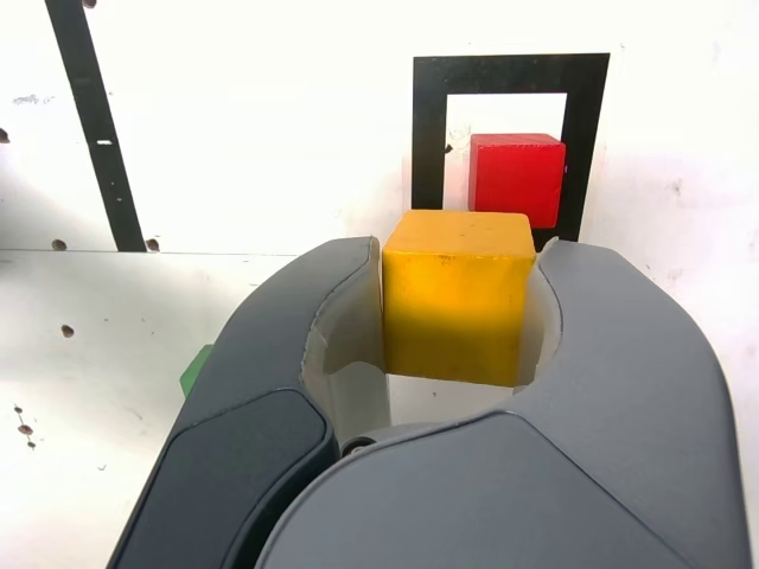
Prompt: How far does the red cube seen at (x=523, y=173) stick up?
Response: 0.044 m

